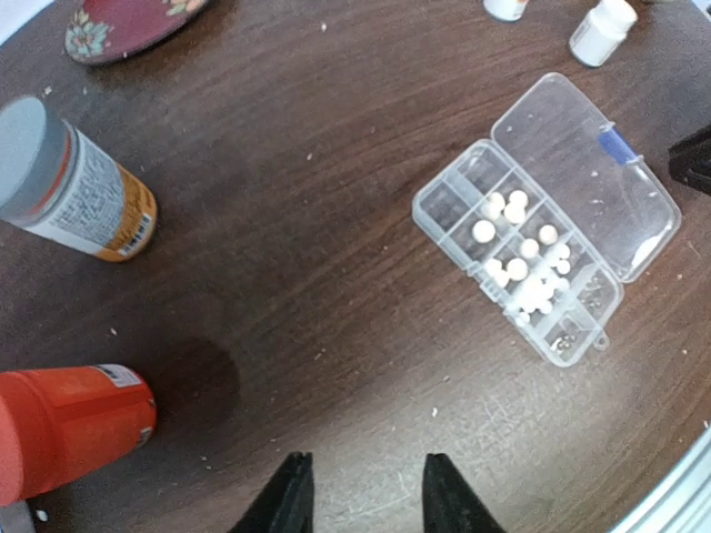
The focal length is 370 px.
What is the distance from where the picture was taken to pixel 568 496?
18.3 cm

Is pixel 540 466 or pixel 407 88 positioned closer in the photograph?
pixel 540 466

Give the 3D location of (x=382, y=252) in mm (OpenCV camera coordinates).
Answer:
(9, -14, 205)

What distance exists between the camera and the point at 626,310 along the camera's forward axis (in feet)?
0.67

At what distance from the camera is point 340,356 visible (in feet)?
0.64

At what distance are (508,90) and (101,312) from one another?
307mm

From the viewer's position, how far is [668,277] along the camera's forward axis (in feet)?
0.68

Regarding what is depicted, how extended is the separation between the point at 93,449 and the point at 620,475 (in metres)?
0.30

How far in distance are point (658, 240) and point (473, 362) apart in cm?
16.7

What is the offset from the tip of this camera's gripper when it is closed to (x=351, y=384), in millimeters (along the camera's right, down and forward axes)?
(-8, 4, 99)

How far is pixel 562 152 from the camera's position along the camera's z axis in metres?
0.22

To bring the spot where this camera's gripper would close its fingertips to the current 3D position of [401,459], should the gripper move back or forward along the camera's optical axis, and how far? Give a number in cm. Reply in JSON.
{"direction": "forward", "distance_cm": 9.3}

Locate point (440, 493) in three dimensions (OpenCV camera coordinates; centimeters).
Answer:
(1.7, 4.8, 7.2)

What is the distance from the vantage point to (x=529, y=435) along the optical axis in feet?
0.62

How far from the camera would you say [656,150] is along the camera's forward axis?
8.87 inches

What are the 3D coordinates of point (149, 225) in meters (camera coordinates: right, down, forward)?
(-0.126, -0.030, 0.193)

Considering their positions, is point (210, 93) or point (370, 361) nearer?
point (370, 361)

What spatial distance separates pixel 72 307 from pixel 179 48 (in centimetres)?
20.4

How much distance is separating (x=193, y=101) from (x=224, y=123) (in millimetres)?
34

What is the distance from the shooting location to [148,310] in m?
0.20

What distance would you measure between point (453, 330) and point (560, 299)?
66 mm

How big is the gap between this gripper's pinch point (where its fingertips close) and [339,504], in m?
0.12

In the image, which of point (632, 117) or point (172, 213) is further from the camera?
point (632, 117)

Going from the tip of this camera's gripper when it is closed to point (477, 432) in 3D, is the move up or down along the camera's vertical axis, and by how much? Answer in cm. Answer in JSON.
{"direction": "down", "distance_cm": 3.3}

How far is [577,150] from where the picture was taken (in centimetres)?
22.0
